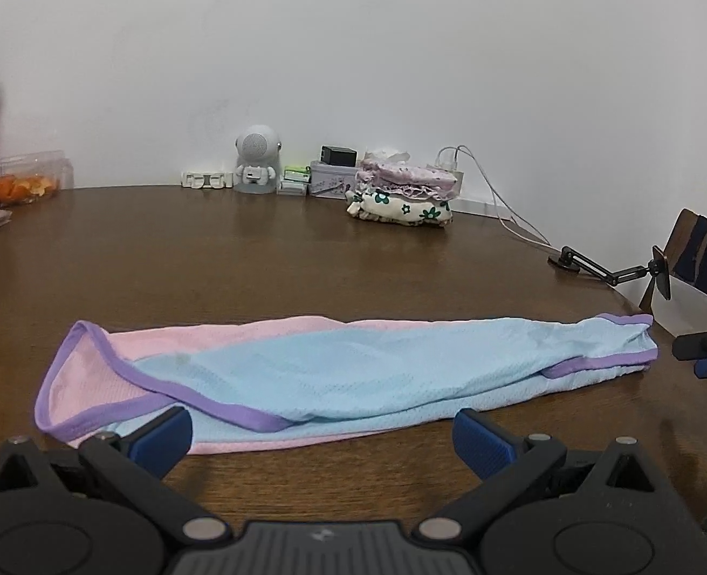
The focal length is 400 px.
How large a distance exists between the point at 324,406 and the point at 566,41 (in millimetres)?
1001

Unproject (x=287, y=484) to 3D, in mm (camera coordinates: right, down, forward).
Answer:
(-32, 96, 179)

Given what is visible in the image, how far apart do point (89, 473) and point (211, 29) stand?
0.813 m

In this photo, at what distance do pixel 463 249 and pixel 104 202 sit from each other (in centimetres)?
60.1

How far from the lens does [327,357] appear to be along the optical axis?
26.3cm

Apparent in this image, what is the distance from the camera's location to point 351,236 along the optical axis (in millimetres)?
548

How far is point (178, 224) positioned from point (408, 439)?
43.8 cm

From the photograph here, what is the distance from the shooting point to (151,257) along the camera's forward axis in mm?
404

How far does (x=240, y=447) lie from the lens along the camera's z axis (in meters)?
0.193

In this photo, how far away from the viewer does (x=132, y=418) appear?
19.3cm

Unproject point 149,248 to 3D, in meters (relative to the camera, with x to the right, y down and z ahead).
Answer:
(-0.237, -0.049, 0.428)

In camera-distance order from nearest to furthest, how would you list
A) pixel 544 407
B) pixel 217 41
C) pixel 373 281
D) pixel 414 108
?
1. pixel 544 407
2. pixel 373 281
3. pixel 217 41
4. pixel 414 108

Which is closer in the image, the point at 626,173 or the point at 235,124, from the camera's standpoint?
the point at 235,124

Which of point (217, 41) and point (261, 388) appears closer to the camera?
point (261, 388)

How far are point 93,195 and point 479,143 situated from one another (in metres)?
0.805

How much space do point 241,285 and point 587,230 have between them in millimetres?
967

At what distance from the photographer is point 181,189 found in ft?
2.316

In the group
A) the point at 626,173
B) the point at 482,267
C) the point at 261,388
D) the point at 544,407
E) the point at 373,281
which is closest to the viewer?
the point at 261,388

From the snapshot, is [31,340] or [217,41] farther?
[217,41]

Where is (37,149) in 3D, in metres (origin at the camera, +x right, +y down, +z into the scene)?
(-0.678, -0.321, 0.641)

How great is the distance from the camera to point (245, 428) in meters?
0.204

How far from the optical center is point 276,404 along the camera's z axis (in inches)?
8.70

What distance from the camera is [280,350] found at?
26.3 cm
